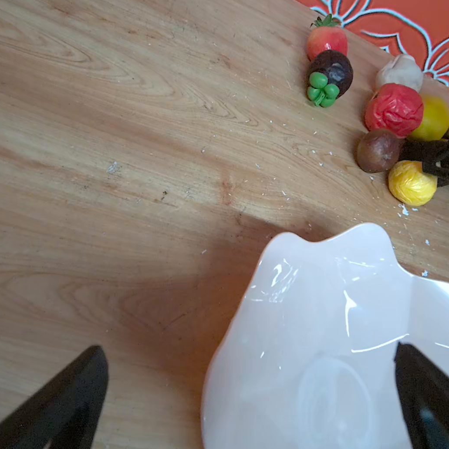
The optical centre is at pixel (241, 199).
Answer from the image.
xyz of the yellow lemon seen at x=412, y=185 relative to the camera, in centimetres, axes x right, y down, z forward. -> (19.9, -0.8, 35.8)
